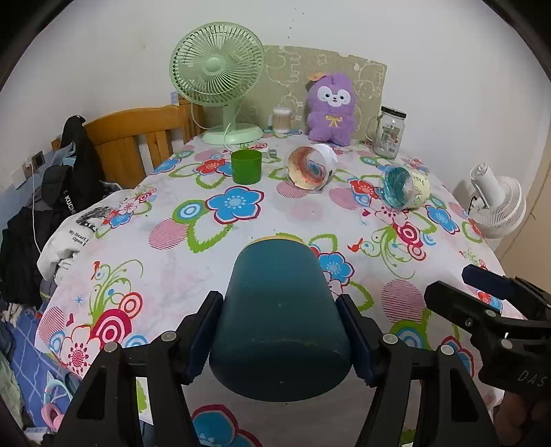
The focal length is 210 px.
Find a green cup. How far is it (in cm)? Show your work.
Pixel: (243, 166)
Edge pixels: (231, 167), (261, 167)
Size in the image = 261 - 231 = 30 px
Physical size: about 4.7 cm
Distance from the camera = focal length * physical size / size in the image = 210 * 4.7 / 30 = 32.9 cm
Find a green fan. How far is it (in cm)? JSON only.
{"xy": [217, 62], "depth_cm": 30.8}
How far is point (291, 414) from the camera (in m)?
0.116
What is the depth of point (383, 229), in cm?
27.2
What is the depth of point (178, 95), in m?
0.524
